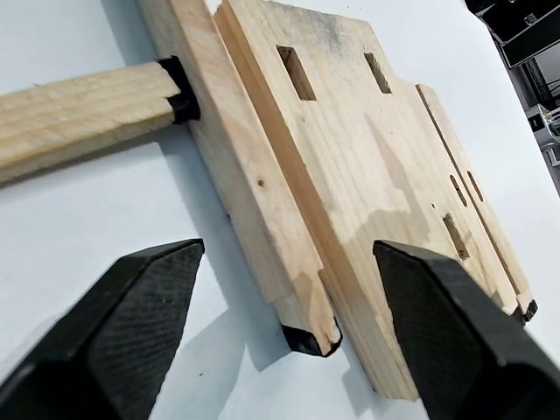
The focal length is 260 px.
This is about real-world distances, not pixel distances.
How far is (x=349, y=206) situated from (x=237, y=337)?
0.086 meters

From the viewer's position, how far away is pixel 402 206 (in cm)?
17.0

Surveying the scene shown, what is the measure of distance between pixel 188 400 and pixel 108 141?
0.361ft

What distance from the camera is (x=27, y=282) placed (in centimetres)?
9.2

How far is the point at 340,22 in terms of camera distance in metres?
0.189

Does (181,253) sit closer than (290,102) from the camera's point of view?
Yes

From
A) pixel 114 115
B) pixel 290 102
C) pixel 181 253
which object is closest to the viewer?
pixel 181 253

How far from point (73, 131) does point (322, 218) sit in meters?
0.108

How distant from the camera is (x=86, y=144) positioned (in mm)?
104

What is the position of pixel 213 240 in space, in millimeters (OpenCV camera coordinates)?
(-35, 6, 129)

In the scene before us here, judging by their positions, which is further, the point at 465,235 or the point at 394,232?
the point at 465,235

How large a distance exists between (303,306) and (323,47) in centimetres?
15.8

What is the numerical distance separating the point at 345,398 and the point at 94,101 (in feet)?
0.592

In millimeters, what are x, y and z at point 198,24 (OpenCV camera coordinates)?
(-40, -94, 123)

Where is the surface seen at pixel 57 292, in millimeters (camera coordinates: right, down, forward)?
(-83, 23, 96)

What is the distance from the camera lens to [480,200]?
9.84 inches

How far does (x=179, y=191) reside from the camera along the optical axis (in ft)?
0.417

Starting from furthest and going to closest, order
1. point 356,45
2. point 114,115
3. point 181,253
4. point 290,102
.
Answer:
1. point 356,45
2. point 290,102
3. point 114,115
4. point 181,253

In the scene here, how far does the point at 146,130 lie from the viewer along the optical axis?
4.70 inches

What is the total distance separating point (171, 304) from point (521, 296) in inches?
11.81

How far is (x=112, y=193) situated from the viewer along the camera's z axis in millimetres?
112

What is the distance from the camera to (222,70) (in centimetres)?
12.3

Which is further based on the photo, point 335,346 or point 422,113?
point 422,113
